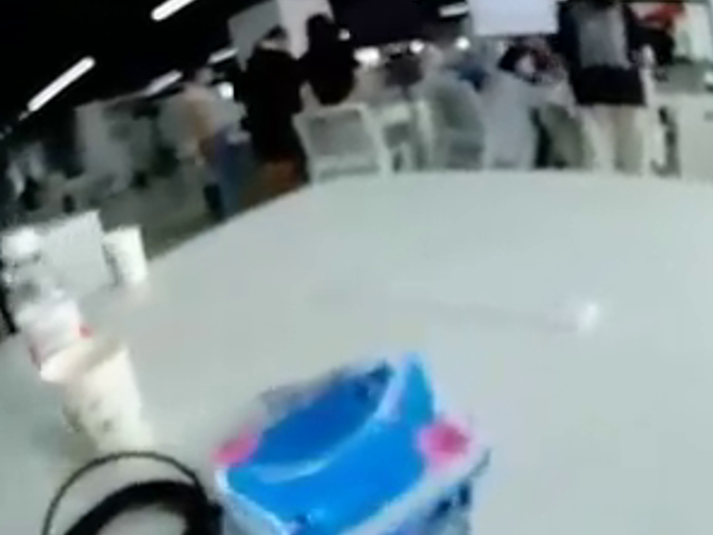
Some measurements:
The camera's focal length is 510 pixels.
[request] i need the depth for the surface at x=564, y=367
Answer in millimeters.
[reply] 344 mm
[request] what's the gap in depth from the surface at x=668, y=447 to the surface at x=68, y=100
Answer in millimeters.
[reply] 3841 mm
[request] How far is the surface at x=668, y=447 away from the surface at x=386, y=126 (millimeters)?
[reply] 3455 mm
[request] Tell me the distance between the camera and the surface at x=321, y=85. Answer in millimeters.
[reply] 3167 mm
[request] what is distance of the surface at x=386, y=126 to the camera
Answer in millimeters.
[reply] 3523 mm
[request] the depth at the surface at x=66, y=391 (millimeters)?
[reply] 301 mm
